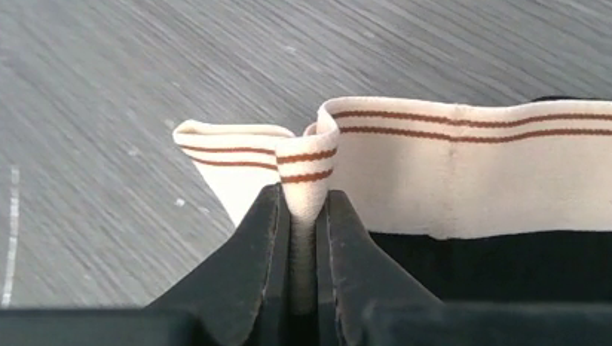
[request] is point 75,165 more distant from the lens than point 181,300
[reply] yes
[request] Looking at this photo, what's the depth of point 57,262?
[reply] about 29.8 centimeters
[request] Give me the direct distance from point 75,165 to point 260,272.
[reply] about 23.1 centimeters
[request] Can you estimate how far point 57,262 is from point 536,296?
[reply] about 20.8 centimeters
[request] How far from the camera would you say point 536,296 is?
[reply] about 20.4 centimeters
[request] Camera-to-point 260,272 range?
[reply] about 9.3 centimeters
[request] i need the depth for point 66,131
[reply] about 30.4 centimeters
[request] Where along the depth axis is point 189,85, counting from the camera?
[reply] about 27.5 centimeters
